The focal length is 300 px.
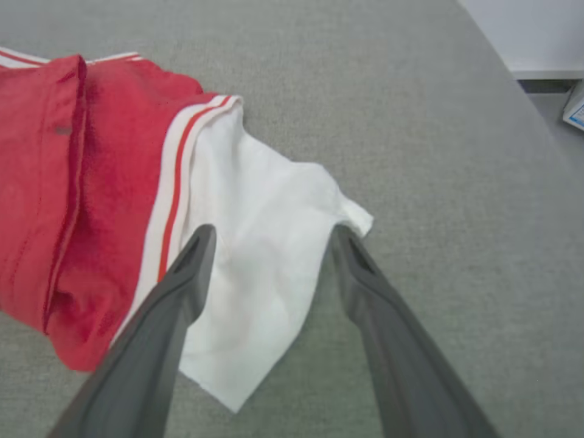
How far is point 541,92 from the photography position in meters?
0.727

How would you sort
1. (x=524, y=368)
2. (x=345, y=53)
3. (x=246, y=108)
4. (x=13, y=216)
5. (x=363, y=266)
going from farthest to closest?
(x=345, y=53) > (x=246, y=108) > (x=524, y=368) > (x=13, y=216) > (x=363, y=266)

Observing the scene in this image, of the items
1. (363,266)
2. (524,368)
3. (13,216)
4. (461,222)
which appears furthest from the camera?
(461,222)

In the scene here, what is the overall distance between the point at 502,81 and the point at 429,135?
0.090 m

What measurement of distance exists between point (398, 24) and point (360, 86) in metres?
0.093

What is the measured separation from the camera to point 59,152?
123 mm

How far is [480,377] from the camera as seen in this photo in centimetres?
13.0

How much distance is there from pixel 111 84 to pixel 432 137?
191mm

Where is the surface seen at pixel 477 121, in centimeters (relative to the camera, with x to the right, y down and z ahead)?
(12.0, -6.3, 19.7)

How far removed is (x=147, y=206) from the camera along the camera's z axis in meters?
0.138

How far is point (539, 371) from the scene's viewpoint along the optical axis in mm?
132

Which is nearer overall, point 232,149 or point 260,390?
point 260,390

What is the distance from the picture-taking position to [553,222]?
0.168 meters

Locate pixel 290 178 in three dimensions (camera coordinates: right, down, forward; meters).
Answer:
(-0.001, -0.021, 0.153)

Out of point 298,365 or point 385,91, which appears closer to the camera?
point 298,365

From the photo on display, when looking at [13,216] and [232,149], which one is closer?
[13,216]

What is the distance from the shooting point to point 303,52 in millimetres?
220

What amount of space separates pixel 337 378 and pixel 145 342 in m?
0.092

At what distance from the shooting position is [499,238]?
160 mm

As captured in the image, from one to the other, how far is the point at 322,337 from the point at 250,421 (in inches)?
1.79

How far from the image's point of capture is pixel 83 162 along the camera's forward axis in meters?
0.132

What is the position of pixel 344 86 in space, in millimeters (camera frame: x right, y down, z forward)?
(36, -91, 205)
